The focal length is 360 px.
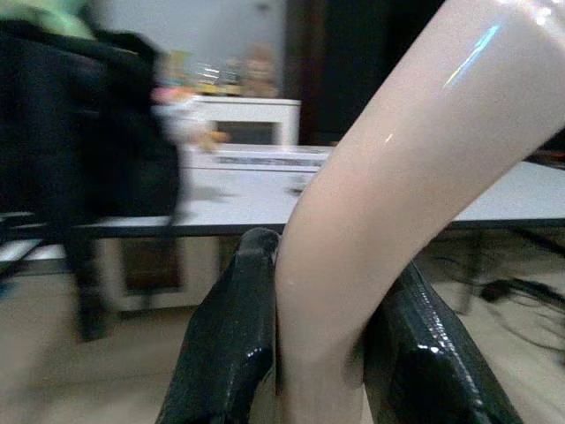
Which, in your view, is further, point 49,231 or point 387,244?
point 49,231

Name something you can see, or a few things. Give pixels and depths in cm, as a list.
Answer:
- beige dustpan handle (371, 203): 5.8 cm

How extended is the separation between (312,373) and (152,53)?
1.851 ft

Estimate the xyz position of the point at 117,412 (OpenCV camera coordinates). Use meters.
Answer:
(-0.426, 0.535, 0.915)

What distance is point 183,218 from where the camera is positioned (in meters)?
0.56

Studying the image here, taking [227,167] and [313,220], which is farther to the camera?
[227,167]

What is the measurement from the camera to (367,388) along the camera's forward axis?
6.9cm

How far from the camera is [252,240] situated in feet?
0.24

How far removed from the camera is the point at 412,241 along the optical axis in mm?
60

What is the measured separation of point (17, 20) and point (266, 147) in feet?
2.04

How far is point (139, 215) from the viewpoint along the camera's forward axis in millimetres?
547

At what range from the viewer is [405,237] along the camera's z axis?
2.32 inches

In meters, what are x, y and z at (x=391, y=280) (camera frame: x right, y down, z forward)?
(0.019, 0.013, 0.062)

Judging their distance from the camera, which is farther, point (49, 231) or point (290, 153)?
point (290, 153)

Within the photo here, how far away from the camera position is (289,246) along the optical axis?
66 mm

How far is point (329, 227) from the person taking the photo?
60 millimetres

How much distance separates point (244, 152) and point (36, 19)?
533mm

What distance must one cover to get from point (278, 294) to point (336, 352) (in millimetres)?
16
